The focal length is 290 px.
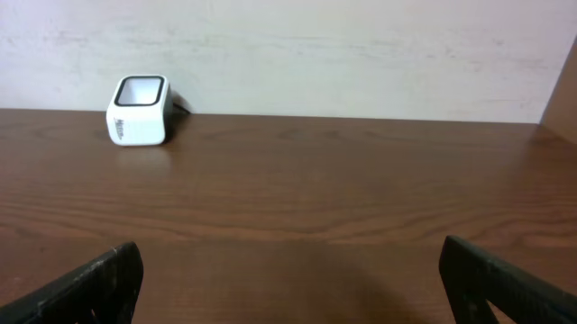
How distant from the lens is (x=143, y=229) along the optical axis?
12.86 inches

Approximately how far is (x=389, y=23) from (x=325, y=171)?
303 millimetres

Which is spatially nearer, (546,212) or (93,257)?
(93,257)

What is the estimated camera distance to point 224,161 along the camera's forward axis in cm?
45.4

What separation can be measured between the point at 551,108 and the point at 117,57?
86.8 centimetres

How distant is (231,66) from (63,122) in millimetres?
340

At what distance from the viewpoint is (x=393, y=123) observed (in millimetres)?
594

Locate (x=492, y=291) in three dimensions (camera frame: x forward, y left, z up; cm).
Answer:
(7.2, -5.1, -3.2)

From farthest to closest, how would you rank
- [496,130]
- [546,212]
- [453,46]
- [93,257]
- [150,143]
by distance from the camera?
[496,130]
[453,46]
[150,143]
[546,212]
[93,257]

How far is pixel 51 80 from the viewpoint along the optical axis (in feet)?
1.887

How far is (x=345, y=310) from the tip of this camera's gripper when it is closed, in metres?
0.190

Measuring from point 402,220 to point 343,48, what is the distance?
1.127ft

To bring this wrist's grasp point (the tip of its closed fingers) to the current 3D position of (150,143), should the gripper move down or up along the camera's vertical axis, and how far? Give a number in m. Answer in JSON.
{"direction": "up", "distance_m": 0.063}

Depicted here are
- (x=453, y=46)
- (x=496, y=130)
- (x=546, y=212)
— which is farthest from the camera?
(x=496, y=130)

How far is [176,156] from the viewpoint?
1.522ft

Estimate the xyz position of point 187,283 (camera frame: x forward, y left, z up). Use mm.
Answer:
(269, 91, -114)

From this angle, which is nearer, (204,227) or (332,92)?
(204,227)

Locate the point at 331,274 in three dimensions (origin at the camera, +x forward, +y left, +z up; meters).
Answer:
(0.281, -0.044, -0.110)

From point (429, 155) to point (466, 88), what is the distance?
206mm

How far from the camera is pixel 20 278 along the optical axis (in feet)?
0.887

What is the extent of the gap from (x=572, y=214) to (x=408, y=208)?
8.20 inches

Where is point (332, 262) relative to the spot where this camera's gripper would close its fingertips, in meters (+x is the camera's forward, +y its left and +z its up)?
(0.199, -0.047, -0.067)

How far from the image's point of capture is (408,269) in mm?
289

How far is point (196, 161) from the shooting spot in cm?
45.2

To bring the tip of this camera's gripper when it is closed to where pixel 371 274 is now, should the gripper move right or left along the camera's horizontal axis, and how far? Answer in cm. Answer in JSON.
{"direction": "right", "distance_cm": 8.3}

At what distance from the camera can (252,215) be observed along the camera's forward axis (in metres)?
0.350

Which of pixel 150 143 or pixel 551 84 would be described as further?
pixel 551 84
